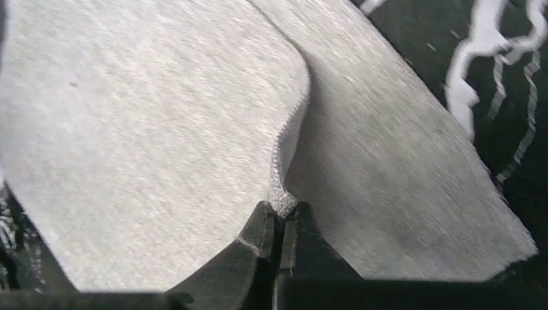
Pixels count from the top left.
Distance (pixel column 361, row 162, pixel column 67, row 254) (cm): 23.3
pixel column 251, row 164 distance from viewpoint (cm): 20.1
depth of pixel column 370, row 269 (cm): 17.8
pixel column 67, row 254 z-depth (cm): 31.6
pixel column 424, row 282 observed depth (cm): 3.3
